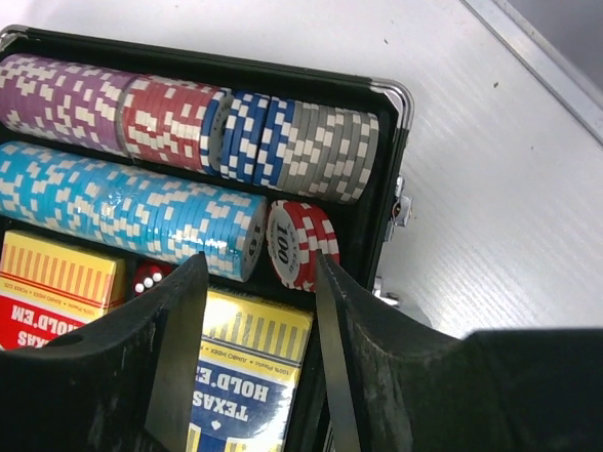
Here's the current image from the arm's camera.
How far off is the poker chip located at 118,205 from the hand's fingertips?
a. 13.0cm b. 23.2cm c. 7.3cm
Answer:
c
lateral delta fingertips to the case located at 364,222
a. right: 4.1cm b. left: 4.1cm
Answer:
a
Forward distance along the gripper's axis, fingertips to the case?
Answer:
2.0cm
